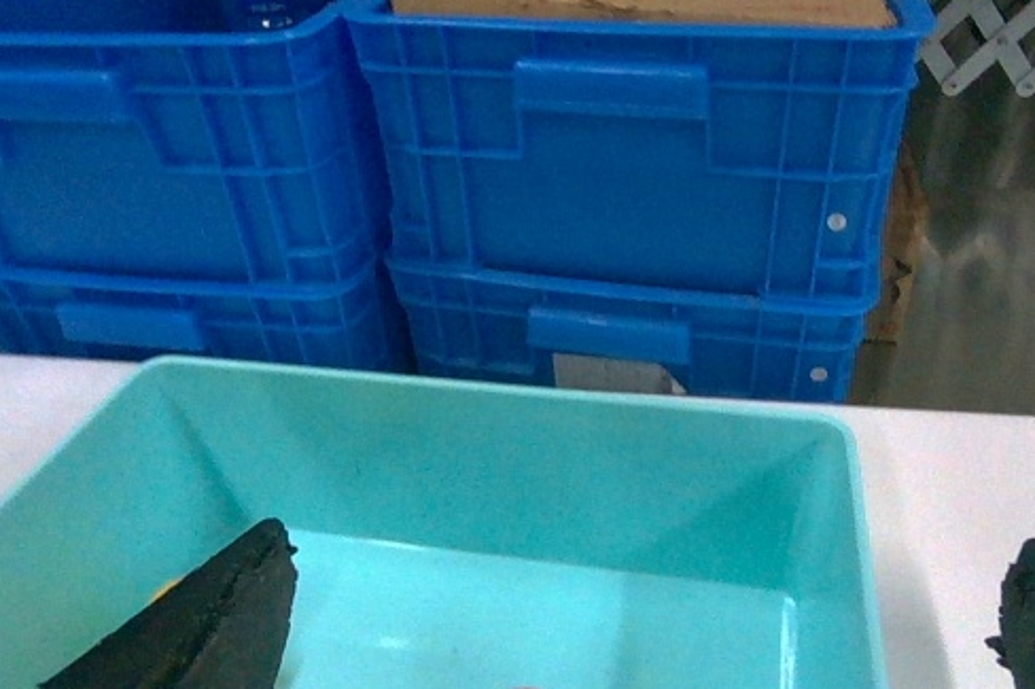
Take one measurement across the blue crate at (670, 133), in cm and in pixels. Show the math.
Physical size ≈ 29.9 cm
Opposite edges: (389, 172), (904, 102)
Apparent size = sqrt((904 - 389)^2 + (172 - 102)^2) = 520 px
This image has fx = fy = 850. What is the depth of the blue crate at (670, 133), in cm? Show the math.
Distance from the camera = focal length * physical size / apparent size = 850 * 29.9 / 520 = 48.9 cm
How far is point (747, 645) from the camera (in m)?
0.371
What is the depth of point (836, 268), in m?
0.493
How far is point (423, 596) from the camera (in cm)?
39.8
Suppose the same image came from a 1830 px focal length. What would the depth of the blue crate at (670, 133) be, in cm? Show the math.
Distance from the camera = focal length * physical size / apparent size = 1830 * 29.9 / 520 = 105.2 cm
